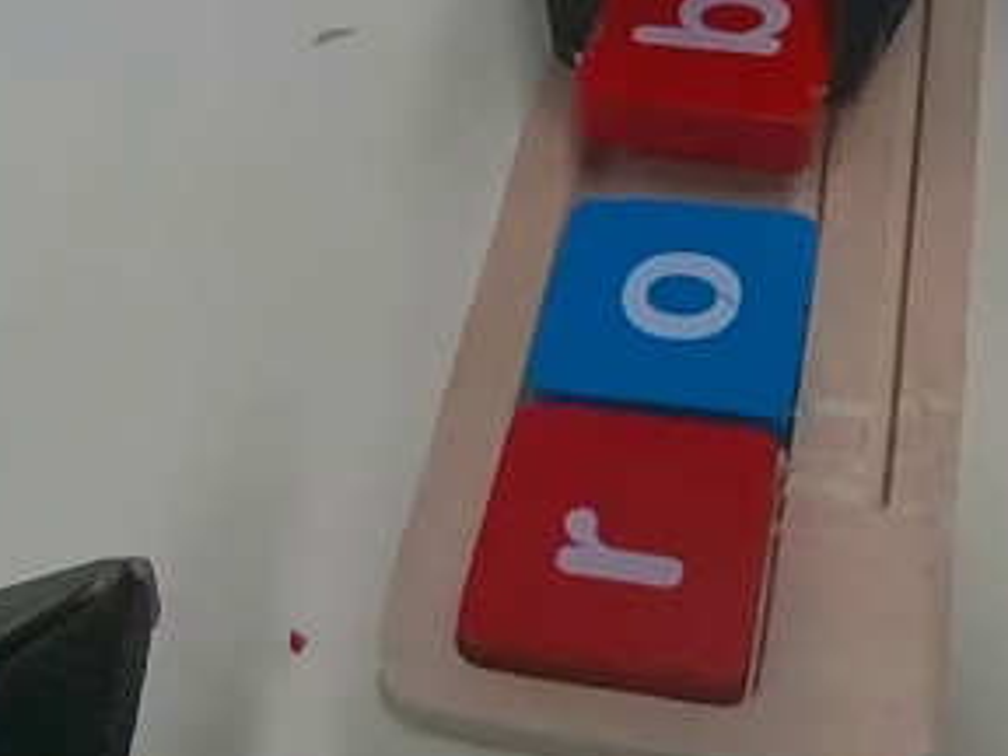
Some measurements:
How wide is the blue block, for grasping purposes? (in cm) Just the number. 2.8
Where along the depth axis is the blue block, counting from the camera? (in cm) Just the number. 15.3
